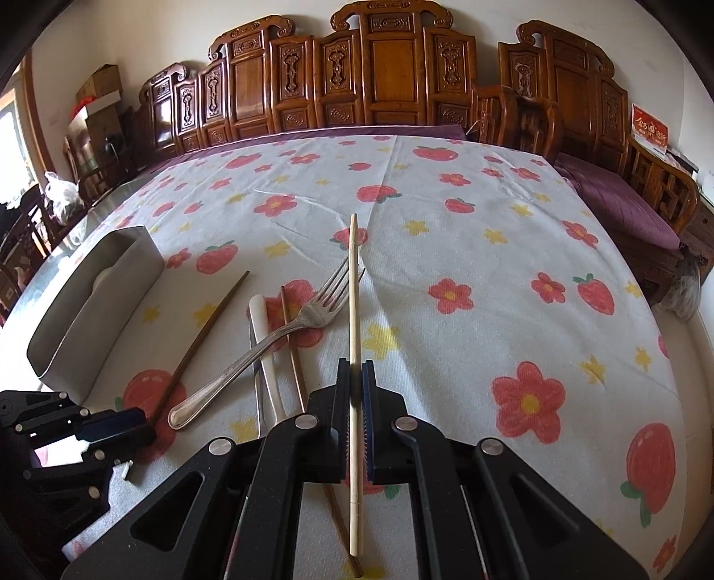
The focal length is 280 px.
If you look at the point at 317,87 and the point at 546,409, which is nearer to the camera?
the point at 546,409

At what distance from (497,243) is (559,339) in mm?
116

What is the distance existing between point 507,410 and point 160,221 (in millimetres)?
511

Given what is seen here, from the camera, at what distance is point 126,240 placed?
0.26m

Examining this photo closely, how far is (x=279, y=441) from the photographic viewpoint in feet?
0.23

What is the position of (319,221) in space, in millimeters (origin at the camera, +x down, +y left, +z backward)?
(-86, 38, -287)

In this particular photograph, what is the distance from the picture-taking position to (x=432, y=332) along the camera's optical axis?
182mm

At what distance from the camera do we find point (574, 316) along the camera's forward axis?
175 mm

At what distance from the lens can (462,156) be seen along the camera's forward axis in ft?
1.33

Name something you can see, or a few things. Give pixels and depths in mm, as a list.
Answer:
- strawberry-print tablecloth [491, 268]: 218 mm
- pale chopstick [354, 290]: 165 mm

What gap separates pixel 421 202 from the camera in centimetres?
29.9

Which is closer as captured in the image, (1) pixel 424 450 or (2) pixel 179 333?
(1) pixel 424 450

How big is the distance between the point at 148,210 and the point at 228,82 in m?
1.14

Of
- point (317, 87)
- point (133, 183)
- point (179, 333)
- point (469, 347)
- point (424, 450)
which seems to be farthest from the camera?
point (317, 87)

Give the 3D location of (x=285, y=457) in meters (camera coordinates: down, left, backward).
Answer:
(0.042, 0.019, -0.063)

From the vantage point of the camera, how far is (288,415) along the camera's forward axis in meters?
0.15

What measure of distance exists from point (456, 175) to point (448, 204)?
98 millimetres

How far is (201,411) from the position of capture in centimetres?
15.4
